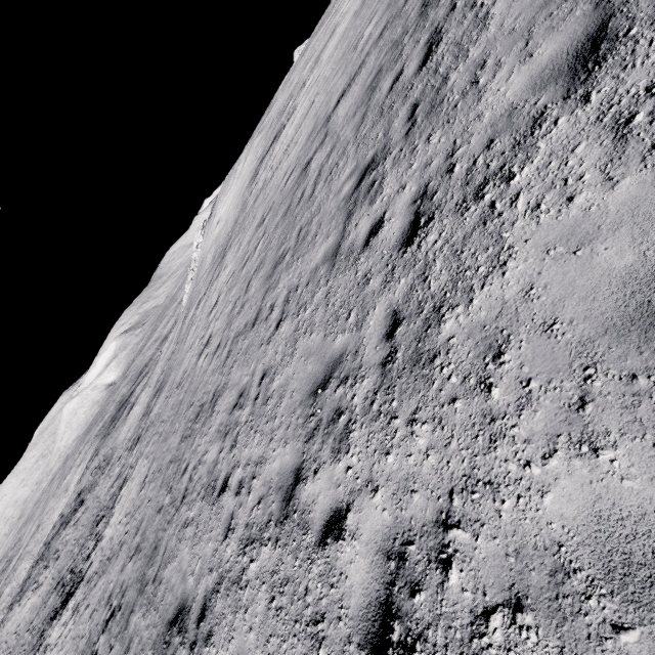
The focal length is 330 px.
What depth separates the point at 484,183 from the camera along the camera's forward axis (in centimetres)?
351

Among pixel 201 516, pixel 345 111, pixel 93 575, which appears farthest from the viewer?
pixel 93 575

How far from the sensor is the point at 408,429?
124 inches

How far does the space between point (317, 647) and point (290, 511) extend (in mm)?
1455

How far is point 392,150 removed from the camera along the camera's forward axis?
580cm

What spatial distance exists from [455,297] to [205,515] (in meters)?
7.09

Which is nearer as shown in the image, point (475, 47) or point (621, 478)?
point (621, 478)

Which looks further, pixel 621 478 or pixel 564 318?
pixel 564 318

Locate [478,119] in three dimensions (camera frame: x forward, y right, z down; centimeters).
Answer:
(402, 185, -256)

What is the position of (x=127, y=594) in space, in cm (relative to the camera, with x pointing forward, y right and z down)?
(1058, -646, 861)

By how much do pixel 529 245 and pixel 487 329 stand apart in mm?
786

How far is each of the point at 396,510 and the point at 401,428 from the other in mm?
719

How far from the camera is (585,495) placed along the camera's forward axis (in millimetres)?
1868

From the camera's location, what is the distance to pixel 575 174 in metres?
2.65

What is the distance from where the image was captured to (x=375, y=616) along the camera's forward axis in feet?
8.96

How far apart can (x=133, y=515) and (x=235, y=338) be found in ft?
36.3

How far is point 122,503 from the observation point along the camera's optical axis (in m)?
19.9

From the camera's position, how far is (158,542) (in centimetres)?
969

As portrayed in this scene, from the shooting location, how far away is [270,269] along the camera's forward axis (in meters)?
10.2

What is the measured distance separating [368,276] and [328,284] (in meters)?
1.32

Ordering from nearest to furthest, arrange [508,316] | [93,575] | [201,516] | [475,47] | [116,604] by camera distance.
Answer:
[508,316] < [475,47] < [201,516] < [116,604] < [93,575]

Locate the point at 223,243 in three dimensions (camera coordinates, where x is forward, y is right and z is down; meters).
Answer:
(24.81, -7.87, -6.40)

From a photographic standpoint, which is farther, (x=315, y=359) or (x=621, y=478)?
(x=315, y=359)
